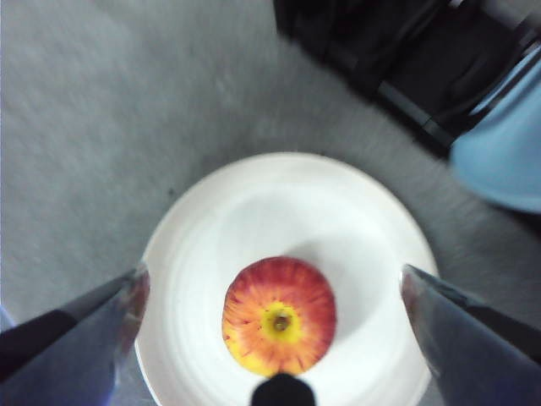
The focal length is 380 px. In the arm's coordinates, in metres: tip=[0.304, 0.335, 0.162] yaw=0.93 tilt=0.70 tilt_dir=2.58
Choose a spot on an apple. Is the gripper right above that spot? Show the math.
Apple: at (279, 315)
Going straight down, the gripper lands at: (285, 294)
Gap right in the picture ~ -0.003 m
Gap up in the picture ~ -0.011 m
Picture right, in the arm's axes = (cos(yaw), sin(yaw)) = (cos(0.93), sin(0.93)) = (0.598, 0.802)
Picture up, in the arm's axes = (-sin(yaw), cos(yaw)) = (-0.802, 0.598)
Move = gap right * picture right + gap up * picture up = -0.003 * (0.598, 0.802) + (-0.011) * (-0.802, 0.598) = (0.007, -0.009) m
Target = tip + move = (0.304, 0.335) + (0.007, -0.009) = (0.311, 0.326) m
Distance to move = sqrt(0.007**2 + (-0.009)**2) = 0.011 m
Lined up (within 0.02 m)? 0.011 < 0.02, so yes
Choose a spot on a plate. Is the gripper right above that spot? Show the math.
Plate: at (287, 220)
Going straight down, the gripper lands at: (285, 294)
Gap right in the picture ~ -0.001 m
Gap up in the picture ~ 0.058 m
Picture right, in the arm's axes = (cos(yaw), sin(yaw)) = (cos(0.93), sin(0.93)) = (0.598, 0.802)
Picture up, in the arm's axes = (-sin(yaw), cos(yaw)) = (-0.802, 0.598)
Move = gap right * picture right + gap up * picture up = -0.001 * (0.598, 0.802) + 0.058 * (-0.802, 0.598) = (-0.047, 0.034) m
Target = tip + move = (0.304, 0.335) + (-0.047, 0.034) = (0.257, 0.369) m
Distance to move = sqrt((-0.047)**2 + 0.034**2) = 0.058 m
Lined up (within 0.02 m)? 0.058 >= 0.02, so no
